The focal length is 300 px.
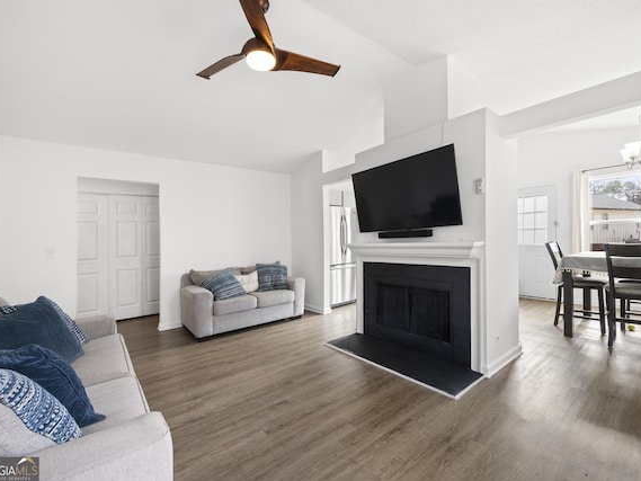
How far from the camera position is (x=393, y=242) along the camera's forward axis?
3201mm

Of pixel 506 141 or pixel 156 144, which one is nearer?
pixel 506 141

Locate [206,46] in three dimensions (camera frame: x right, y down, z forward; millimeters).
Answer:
(-949, -1626, 2535)

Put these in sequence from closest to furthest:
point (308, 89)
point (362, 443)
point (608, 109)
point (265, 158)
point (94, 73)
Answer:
point (362, 443), point (608, 109), point (94, 73), point (308, 89), point (265, 158)

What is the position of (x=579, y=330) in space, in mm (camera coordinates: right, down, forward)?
(3071, 1065, 3462)

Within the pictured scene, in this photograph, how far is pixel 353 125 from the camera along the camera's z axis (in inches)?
162

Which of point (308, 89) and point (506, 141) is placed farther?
point (308, 89)

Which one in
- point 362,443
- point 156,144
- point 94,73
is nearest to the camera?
point 362,443

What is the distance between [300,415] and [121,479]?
131cm

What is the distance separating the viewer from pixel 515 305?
289 cm

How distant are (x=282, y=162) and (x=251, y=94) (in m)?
1.78

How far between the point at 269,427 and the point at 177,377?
119 cm

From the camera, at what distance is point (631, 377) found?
92.1 inches

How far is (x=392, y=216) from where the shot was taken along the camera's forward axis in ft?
10.5

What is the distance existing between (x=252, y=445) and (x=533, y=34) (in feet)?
12.1

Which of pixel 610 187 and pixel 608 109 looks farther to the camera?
pixel 610 187

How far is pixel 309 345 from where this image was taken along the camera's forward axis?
3.37 meters

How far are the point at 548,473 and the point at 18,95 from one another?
4.79 m

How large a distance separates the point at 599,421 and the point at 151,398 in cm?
309

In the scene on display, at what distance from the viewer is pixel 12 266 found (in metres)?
3.40

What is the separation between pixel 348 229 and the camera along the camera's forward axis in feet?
16.9

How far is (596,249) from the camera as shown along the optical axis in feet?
15.5

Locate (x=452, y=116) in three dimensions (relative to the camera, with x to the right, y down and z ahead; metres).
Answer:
(1.28, -1.20, 2.87)
